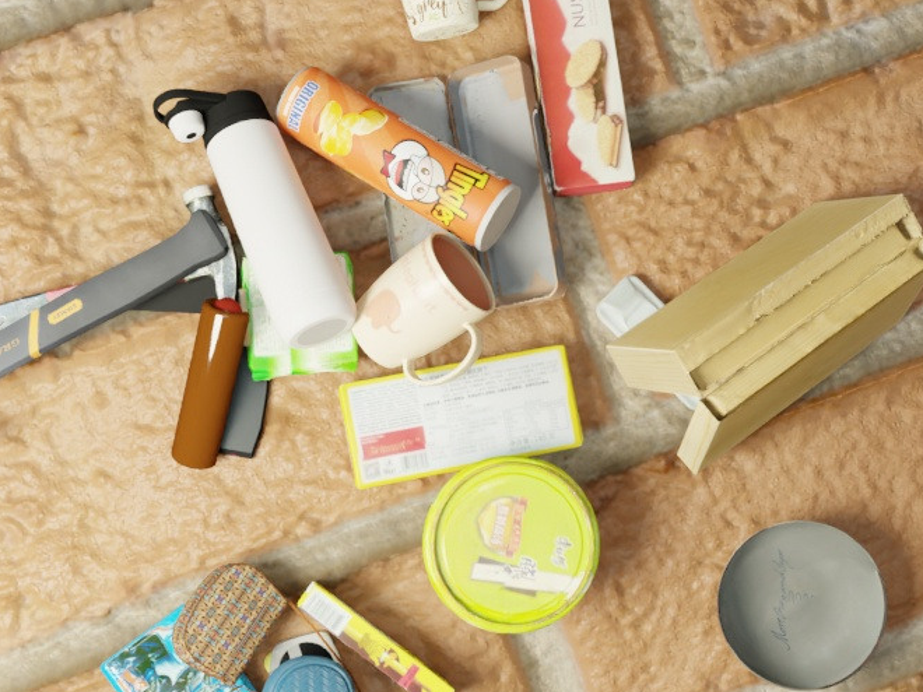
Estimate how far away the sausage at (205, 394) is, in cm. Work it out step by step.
Opposite edges: (230, 298), (194, 469)
Real span across the line of sight ≈ 14.6 cm
Span in pixels = √((230 - 194)² + (469 - 298)²) = 175 px
Focal length ≈ 1280 px
Distance from the camera = focal length · real span / span in pixels = 1280 · 14.6 / 175 = 106.8 cm
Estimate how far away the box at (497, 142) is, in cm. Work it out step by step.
Opposite edges: (466, 66), (500, 305)
Real span across the line of sight ≈ 21.1 cm
Span in pixels = √((500 - 466)² + (305 - 66)²) = 241 px
Distance from the camera = focal length · real span / span in pixels = 1280 · 21.1 / 241 = 112.1 cm
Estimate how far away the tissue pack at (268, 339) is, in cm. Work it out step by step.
Opposite edges: (337, 253), (336, 372)
Real span across the line of sight ≈ 10.3 cm
Span in pixels = √((337 - 336)² + (372 - 253)²) = 119 px
Distance from the camera = focal length · real span / span in pixels = 1280 · 10.3 / 119 = 110.8 cm
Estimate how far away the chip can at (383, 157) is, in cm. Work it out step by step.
Opposite edges: (284, 91), (509, 224)
Real span across the line of sight ≈ 22.0 cm
Span in pixels = √((509 - 284)² + (224 - 91)²) = 261 px
Distance from the camera = focal length · real span / span in pixels = 1280 · 22.0 / 261 = 107.9 cm
